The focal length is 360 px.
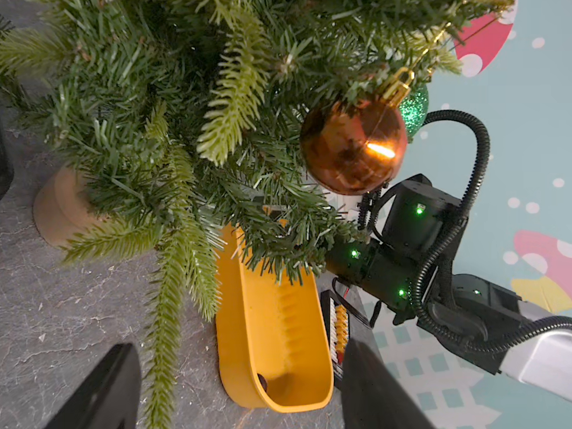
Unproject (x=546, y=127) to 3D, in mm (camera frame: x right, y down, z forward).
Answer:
(457, -150, 717)

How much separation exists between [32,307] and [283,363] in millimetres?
337

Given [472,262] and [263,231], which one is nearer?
[263,231]

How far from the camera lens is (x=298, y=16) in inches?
7.36

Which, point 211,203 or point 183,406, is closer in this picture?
point 211,203

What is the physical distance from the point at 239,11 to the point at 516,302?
37.8 centimetres

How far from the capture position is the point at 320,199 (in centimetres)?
24.5

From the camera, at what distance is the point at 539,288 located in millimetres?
711

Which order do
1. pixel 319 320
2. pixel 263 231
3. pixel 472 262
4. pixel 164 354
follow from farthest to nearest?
pixel 472 262
pixel 319 320
pixel 263 231
pixel 164 354

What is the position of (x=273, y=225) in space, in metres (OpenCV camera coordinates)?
(-0.010, 0.006, 0.234)

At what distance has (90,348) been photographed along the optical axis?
0.31m

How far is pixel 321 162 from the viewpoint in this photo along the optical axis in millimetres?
167

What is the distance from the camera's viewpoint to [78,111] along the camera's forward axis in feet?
0.49

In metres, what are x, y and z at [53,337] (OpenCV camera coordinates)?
(-0.201, 0.099, 0.289)

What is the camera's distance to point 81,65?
0.479 ft

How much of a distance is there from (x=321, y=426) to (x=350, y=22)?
0.53 meters

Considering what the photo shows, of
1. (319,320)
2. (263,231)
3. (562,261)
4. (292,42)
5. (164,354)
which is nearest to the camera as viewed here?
(292,42)

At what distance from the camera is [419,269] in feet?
1.25

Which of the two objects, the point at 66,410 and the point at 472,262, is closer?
the point at 66,410

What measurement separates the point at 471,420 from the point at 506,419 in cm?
5.6

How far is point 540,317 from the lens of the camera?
1.206 ft

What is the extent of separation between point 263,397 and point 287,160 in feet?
0.89

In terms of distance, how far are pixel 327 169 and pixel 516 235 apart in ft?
2.26
